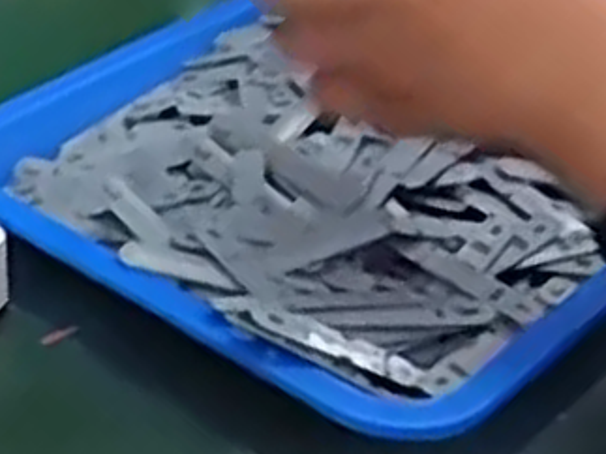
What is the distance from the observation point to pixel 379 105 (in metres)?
0.592

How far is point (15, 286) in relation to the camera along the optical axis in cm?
66.5

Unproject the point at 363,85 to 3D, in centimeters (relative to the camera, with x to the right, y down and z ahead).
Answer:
(2.3, -5.7, 58.5)

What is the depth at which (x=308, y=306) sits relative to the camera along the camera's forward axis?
61.1 cm

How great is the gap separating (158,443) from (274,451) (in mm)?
49

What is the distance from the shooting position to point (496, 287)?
2.134ft

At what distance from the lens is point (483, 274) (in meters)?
0.657

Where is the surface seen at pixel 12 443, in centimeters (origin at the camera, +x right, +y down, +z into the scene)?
(-12.4, 9.3, 58.8)

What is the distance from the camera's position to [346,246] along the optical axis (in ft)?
2.129

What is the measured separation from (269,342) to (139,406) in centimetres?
6.7

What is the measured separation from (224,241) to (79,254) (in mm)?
67

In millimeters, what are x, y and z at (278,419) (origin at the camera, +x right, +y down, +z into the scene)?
(-10, 82, 596)

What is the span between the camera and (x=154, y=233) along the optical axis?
0.661 metres

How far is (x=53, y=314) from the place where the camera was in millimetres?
656

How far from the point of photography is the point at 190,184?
2.271 feet

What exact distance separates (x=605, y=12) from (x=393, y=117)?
3.66 inches
